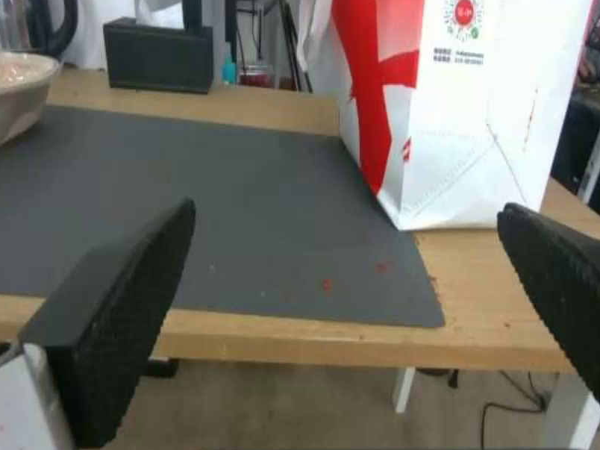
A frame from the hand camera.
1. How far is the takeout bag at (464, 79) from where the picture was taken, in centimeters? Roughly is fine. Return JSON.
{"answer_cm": 38}
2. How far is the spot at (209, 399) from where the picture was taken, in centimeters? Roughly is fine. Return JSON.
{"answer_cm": 123}
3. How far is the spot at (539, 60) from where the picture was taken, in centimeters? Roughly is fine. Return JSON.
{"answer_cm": 38}
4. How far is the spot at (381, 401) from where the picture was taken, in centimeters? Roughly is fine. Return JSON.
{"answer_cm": 129}
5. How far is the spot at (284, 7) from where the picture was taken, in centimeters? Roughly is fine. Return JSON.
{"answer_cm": 264}
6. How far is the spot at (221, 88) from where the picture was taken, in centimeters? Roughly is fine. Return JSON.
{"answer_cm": 86}
